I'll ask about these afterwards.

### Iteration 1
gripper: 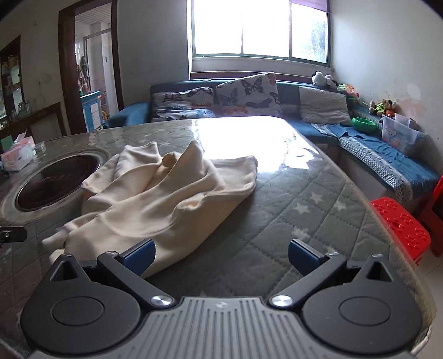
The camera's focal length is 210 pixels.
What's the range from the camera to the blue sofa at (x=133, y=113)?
143.4 centimetres

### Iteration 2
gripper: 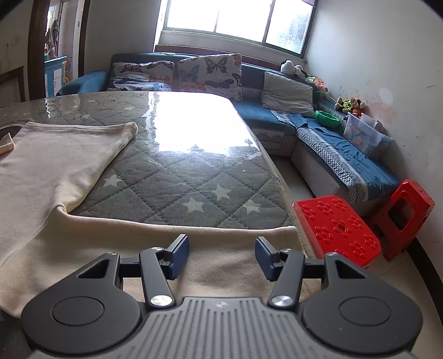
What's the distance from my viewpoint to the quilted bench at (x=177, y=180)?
23.5 centimetres
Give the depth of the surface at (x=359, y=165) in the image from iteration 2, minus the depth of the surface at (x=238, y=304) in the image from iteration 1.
113.1 centimetres
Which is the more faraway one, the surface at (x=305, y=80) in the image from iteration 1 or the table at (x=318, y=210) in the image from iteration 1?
The surface at (x=305, y=80) in the image from iteration 1
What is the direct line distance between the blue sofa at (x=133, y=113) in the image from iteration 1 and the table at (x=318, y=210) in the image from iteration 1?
158.6 centimetres
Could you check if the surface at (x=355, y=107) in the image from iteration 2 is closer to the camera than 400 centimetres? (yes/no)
Yes
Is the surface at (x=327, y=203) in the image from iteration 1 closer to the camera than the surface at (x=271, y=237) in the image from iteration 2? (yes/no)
No
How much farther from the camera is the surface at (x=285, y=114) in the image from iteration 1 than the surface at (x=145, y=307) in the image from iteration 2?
190.8 centimetres
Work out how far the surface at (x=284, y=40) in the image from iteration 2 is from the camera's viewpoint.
224.3 centimetres
